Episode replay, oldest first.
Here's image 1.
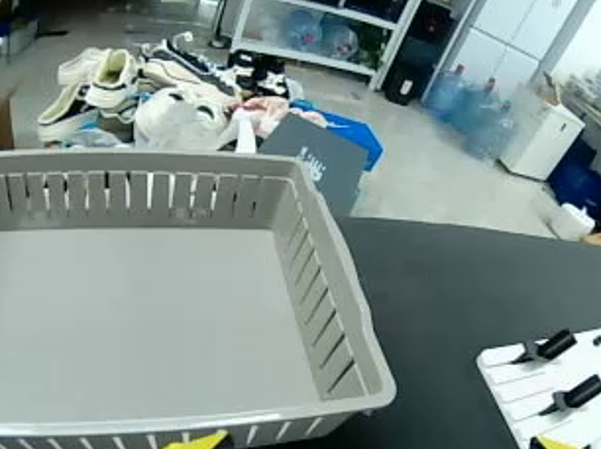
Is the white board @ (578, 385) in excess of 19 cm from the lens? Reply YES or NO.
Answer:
YES
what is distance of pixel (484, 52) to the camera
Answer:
293.1 cm
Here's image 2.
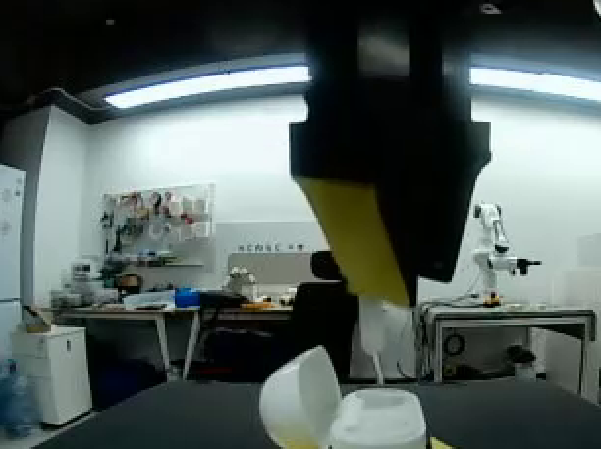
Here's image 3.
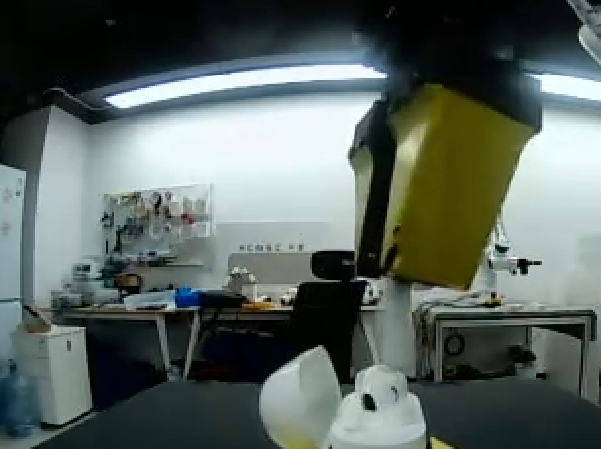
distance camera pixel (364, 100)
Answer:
333.2 cm
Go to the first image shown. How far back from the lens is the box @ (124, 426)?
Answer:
17.0 cm
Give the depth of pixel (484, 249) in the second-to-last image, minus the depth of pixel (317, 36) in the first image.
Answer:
-40.7 cm
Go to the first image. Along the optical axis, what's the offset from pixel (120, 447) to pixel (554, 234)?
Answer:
211.4 cm
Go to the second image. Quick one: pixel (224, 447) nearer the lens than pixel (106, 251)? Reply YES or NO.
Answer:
YES
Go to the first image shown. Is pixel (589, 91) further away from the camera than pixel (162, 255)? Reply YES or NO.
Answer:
YES
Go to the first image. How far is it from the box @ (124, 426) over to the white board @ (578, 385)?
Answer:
38.5 cm
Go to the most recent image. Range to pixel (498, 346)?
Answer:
273.8 cm
